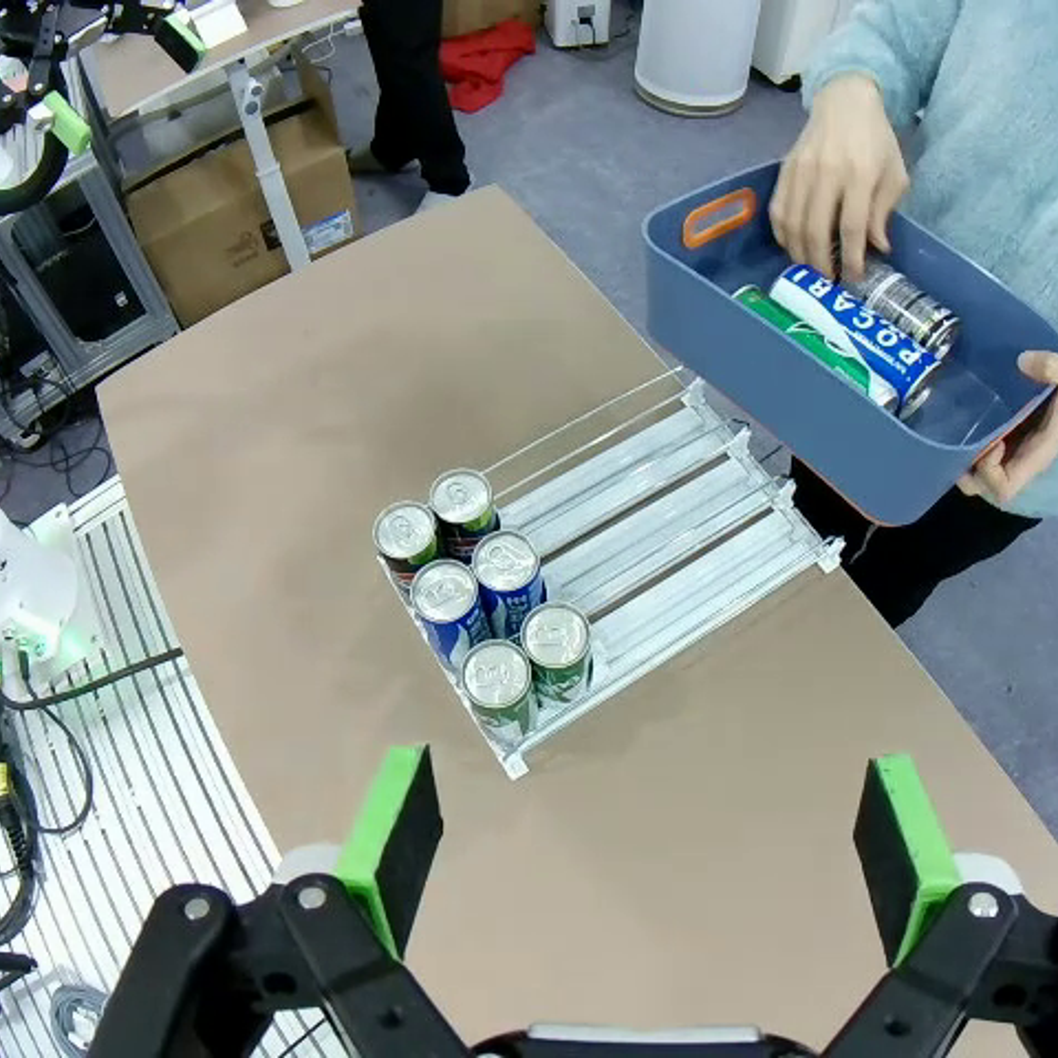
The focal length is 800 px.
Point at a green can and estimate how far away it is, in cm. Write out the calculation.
Position in the image: (556, 638)
Opposite edges: (528, 654), (590, 650)
Size in the image = √((590 - 528)² + (654 - 650)²) = 62 px
True size ≈ 4.5 cm
Depth = focal length · true size / size in the image = 800 · 4.5 / 62 = 58.1 cm
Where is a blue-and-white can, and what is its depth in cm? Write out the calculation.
Position in the image: (444, 589)
Opposite edges: (424, 625), (478, 602)
Size in the image = √((478 - 424)² + (625 - 602)²) = 59 px
True size ≈ 4.5 cm
Depth = focal length · true size / size in the image = 800 · 4.5 / 59 = 61.0 cm
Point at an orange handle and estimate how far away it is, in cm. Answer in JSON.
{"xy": [717, 219], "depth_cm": 57.5}
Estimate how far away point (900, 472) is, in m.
0.491
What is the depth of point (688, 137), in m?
2.346
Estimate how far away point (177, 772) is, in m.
0.762
